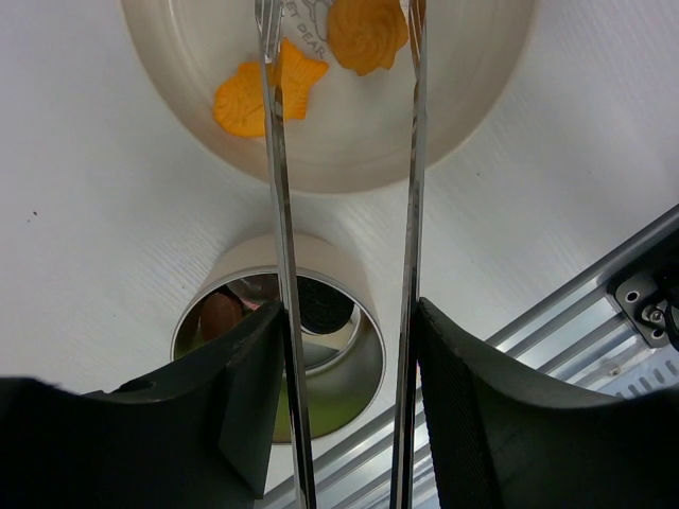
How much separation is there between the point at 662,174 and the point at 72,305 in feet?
1.290

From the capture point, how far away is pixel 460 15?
0.707 feet

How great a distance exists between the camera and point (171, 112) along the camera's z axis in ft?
0.681

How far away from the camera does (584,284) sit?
286 mm

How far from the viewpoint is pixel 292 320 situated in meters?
0.153

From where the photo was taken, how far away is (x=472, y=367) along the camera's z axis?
8.4 cm

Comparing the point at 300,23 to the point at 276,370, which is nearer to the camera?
the point at 276,370

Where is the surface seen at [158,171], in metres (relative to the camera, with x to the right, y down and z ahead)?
(-0.110, -0.050, 0.244)

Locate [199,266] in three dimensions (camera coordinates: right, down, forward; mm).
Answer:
(-94, 7, 268)

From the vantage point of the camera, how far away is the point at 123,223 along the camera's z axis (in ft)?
0.837

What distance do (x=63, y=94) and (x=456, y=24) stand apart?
0.218 metres

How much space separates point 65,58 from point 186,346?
16.9 cm

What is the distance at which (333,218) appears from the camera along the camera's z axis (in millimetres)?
260

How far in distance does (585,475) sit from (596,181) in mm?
261

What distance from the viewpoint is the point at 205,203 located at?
25.3 centimetres

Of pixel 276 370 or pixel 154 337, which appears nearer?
pixel 276 370

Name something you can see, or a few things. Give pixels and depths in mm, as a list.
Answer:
- plate (350, 159): 239 mm
- counter (96, 212): 252 mm

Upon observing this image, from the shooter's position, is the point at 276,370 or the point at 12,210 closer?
the point at 276,370
